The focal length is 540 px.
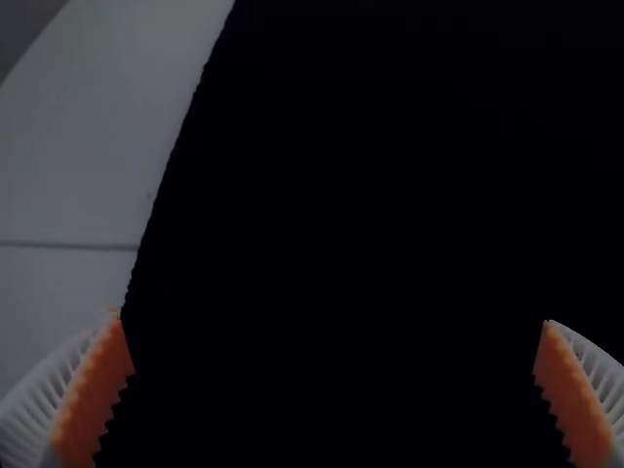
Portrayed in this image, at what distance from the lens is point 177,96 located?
0.396m

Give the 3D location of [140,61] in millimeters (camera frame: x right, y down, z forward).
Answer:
(-177, -165, 433)

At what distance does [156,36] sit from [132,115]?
12.7 cm

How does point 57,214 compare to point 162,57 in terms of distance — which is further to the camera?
point 162,57

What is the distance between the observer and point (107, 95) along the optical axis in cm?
40.6

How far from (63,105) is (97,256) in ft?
0.616

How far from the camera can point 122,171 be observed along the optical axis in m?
0.347

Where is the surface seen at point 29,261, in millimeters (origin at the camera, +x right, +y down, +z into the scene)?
(-202, 12, 301)

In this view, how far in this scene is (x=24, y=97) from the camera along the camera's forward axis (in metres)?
0.420

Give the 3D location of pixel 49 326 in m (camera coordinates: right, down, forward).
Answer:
(-0.169, 0.049, 0.272)

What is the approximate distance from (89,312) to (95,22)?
1.261ft

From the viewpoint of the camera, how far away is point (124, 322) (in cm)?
25.9

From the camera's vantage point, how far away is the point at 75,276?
0.294 metres

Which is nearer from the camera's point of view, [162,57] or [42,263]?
[42,263]

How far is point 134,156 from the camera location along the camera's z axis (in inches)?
13.99

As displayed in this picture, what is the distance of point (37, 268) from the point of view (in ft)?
0.976

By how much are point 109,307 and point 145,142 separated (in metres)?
0.138

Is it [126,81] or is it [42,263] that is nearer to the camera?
[42,263]

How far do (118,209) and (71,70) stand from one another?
0.217 meters

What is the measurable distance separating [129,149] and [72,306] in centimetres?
13.2

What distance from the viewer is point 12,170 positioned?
356 millimetres
